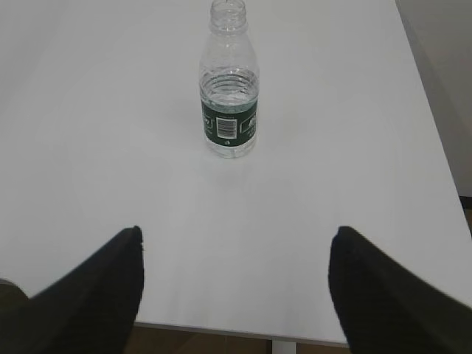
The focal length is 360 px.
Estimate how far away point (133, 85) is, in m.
0.496
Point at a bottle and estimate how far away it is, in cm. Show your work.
Pixel: (228, 63)
Opposite edges: (199, 79), (258, 79)
Apparent span = 258 - 199 = 59 px
Real span ≈ 5.7 cm
Distance = focal length * real span / apparent span = 360 * 5.7 / 59 = 34.8 cm
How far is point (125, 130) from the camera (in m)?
0.446
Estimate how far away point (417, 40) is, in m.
0.736
